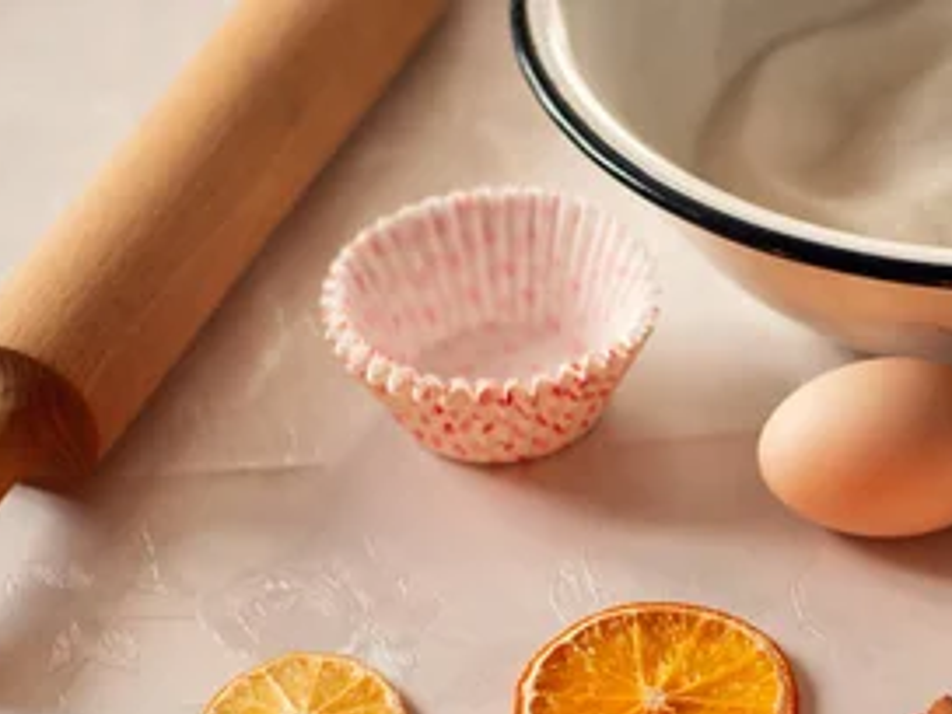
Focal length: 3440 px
(1) Is the surface at x=313, y=22 or the dried orange slice @ x=656, y=708 the nearer one?
A: the surface at x=313, y=22
B: the dried orange slice @ x=656, y=708
Solution: B
(2) Checking: how far is the egg @ x=887, y=449 from my camera right now?
A: 318.3 centimetres
B: 658.5 centimetres
C: 153.8 centimetres
D: 74.3 centimetres
Solution: D
(3) How far apart, point to point, are the dried orange slice @ x=656, y=708 and the egg @ x=887, y=449?
A: 12.6 centimetres
B: 4.6 centimetres
C: 7.6 centimetres
Solution: C
(4) How far does the camera sit from the paper baking cup @ x=491, y=320?
A: 20.6 centimetres
B: 32.8 centimetres
C: 82.9 centimetres
D: 52.1 centimetres
Solution: C
(5) Camera-to-surface at x=330, y=460 range?
A: 113.1 centimetres
B: 79.7 centimetres
Solution: B
